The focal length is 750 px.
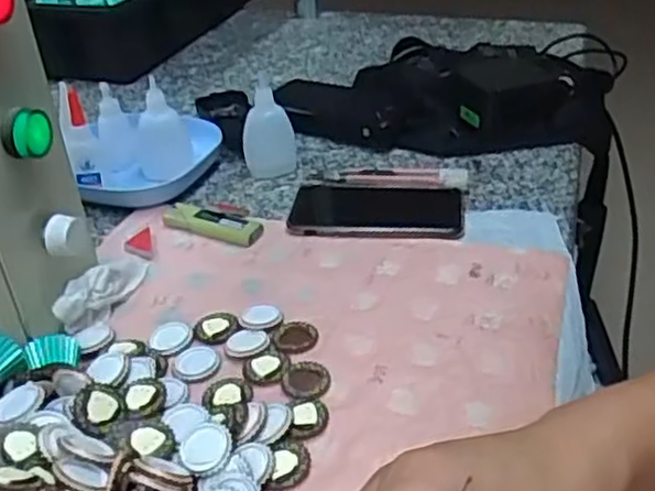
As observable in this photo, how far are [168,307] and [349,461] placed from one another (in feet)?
0.608

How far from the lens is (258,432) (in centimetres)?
41.2

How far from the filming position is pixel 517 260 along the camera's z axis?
21.38 inches

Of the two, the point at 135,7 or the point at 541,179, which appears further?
the point at 135,7

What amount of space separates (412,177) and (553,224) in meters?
0.133

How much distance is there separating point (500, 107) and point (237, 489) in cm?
43.9

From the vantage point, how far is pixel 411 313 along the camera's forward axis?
50.3cm

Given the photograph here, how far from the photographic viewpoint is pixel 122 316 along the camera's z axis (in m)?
0.521

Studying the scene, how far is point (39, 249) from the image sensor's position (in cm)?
47.3

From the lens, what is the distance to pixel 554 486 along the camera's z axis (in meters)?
0.259

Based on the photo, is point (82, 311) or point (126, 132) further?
point (126, 132)

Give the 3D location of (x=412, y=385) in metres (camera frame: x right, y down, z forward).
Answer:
(0.051, 0.084, 0.447)

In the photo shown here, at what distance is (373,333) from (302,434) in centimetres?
9.5

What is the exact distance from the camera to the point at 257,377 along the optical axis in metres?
0.461

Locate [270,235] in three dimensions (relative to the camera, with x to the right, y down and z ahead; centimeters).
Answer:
(-4.5, -0.9, 59.3)

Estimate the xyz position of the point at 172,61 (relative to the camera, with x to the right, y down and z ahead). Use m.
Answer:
(-0.196, -0.234, 0.949)

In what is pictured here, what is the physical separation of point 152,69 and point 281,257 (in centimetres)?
46.7

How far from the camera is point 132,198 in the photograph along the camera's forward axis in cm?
62.5

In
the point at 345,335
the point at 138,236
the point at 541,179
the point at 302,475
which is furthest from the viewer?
the point at 541,179

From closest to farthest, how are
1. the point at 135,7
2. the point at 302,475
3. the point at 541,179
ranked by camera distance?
the point at 302,475, the point at 541,179, the point at 135,7

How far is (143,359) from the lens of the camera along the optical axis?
468 millimetres

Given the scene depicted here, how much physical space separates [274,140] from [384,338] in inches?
9.98

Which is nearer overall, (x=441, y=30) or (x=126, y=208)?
(x=126, y=208)
